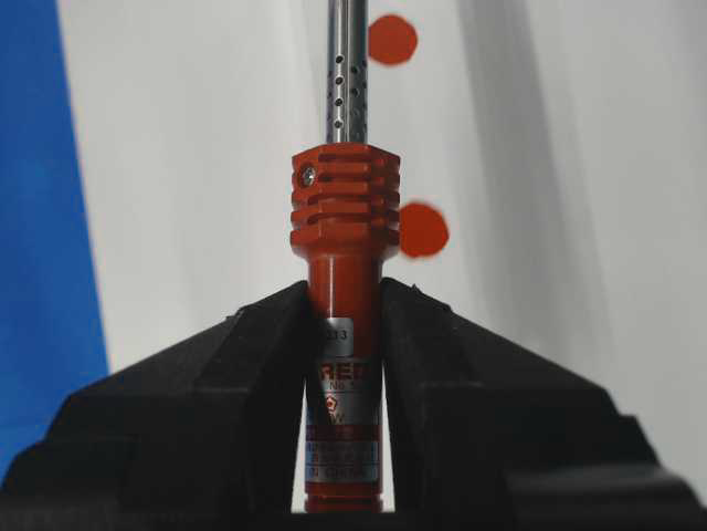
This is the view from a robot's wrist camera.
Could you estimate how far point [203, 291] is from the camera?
9.8 inches

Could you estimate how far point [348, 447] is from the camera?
5.6 inches

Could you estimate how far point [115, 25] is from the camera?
10.0 inches

